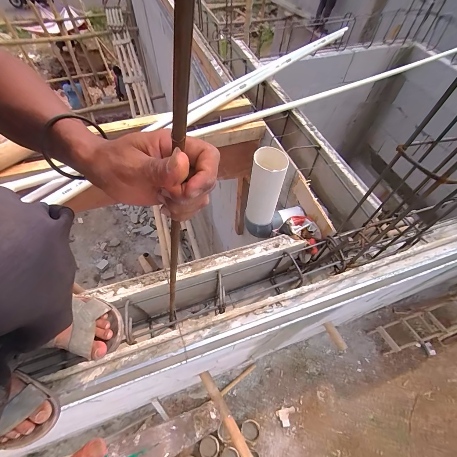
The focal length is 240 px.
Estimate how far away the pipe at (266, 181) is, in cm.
59.9
